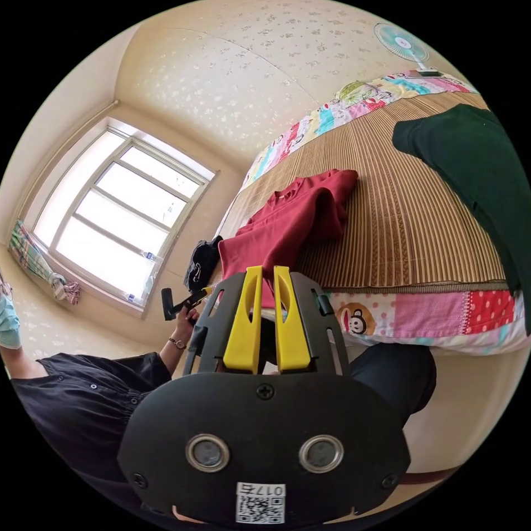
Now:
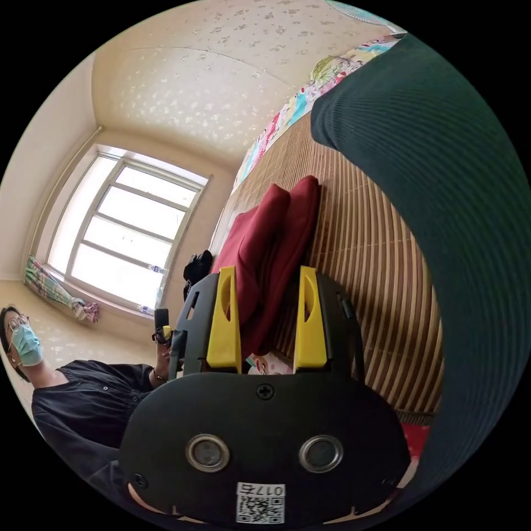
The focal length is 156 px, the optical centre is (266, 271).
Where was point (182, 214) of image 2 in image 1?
[183, 204]
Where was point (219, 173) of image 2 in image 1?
[226, 170]
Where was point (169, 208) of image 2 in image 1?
[170, 196]
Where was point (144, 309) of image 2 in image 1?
[130, 297]
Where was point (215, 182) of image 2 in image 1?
[221, 178]
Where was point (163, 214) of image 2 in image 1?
[164, 200]
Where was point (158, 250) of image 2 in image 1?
[154, 237]
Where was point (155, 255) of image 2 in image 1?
[149, 241]
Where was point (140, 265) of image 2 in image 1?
[132, 250]
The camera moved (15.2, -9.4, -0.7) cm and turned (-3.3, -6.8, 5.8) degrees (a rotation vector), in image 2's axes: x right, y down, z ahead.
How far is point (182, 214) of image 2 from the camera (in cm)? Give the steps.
In image 1: (183, 204)
Lens distortion: too large to triangulate
Depth by eye ≈ 163.3 cm
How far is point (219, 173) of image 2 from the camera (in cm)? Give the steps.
In image 1: (226, 170)
Lens distortion: too large to triangulate
Depth by eye ≈ 165.0 cm
